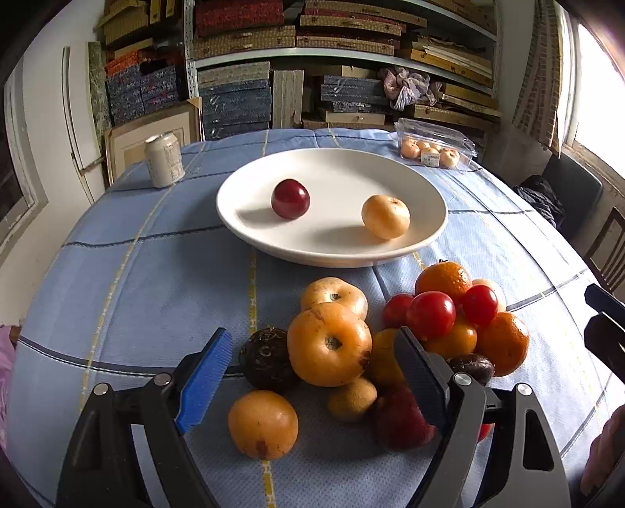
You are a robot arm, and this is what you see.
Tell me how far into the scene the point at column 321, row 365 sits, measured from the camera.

0.107 meters

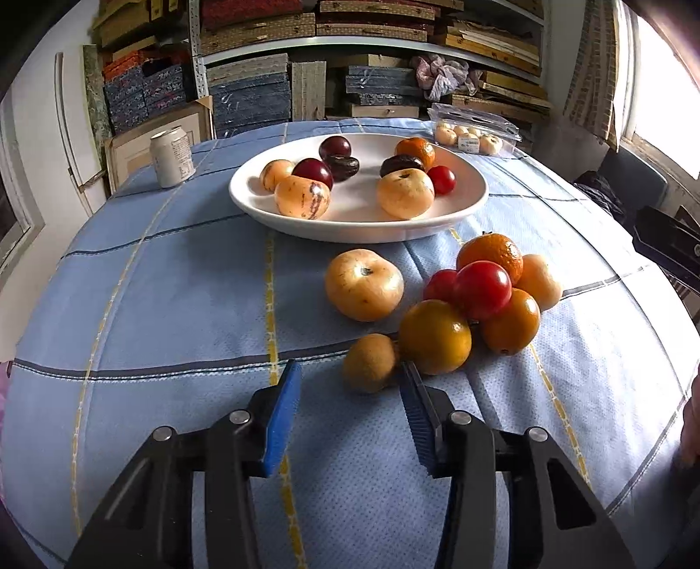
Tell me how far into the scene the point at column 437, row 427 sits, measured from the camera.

0.072 meters

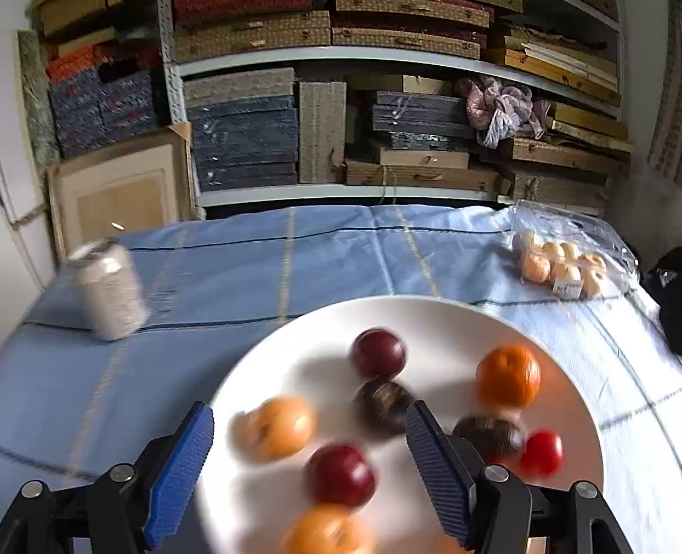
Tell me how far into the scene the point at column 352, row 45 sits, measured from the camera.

0.947 meters

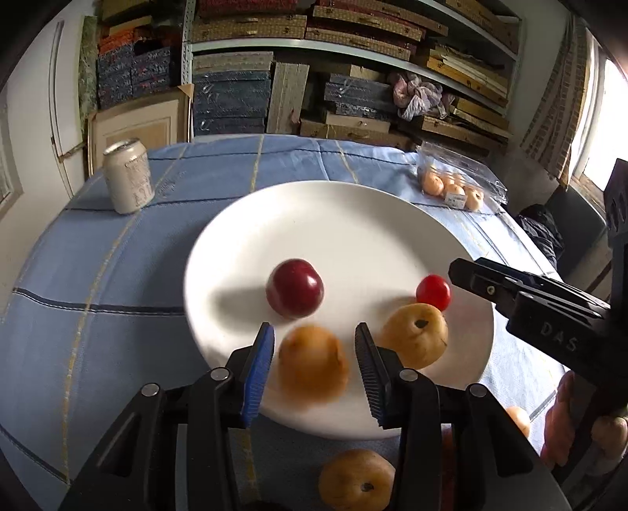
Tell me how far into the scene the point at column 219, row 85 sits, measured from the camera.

0.853 meters

